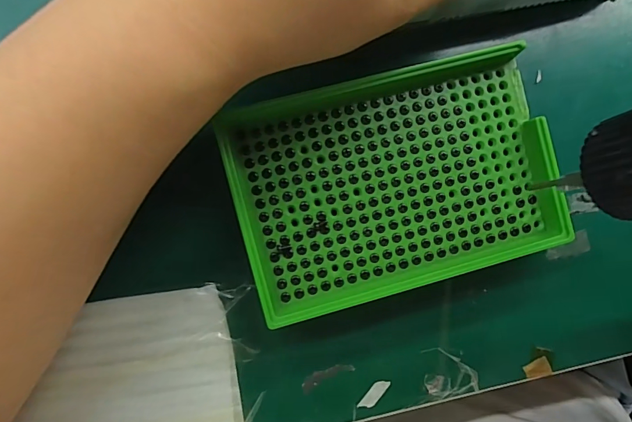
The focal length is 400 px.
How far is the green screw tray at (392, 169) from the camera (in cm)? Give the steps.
Edge pixels: (239, 225), (552, 143)
True size ≈ 14.4 cm
Size in the image = √((552 − 239)² + (225 − 143)²) = 324 px
Depth = focal length × true size / size in the image = 400 × 14.4 / 324 = 17.8 cm
